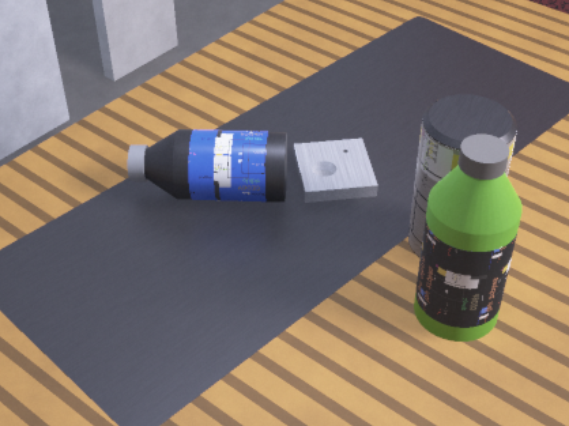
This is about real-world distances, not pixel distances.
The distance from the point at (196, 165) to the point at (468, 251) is 23.9 centimetres.
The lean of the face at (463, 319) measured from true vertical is 0 degrees.
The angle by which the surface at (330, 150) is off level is 0 degrees.
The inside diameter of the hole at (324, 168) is 2.1 centimetres.
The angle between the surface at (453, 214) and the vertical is 31 degrees.
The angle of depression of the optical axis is 42 degrees.
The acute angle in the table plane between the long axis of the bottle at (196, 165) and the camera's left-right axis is 3 degrees.
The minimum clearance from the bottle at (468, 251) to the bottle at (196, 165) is 13.2 centimetres.
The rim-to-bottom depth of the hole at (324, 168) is 1.0 centimetres.
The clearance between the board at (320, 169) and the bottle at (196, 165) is 1.0 centimetres.
